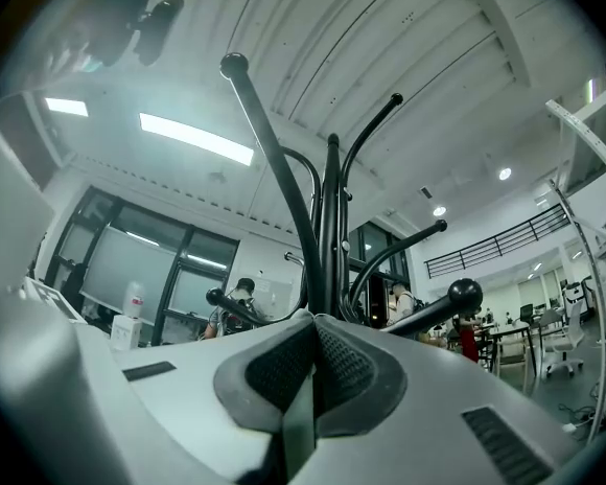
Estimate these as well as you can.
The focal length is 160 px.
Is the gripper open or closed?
Closed, or nearly so

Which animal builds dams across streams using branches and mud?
A beaver

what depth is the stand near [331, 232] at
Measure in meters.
0.18

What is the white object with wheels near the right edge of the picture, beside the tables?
An office chair

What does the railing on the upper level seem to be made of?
It seems to be made of dark-painted metal.

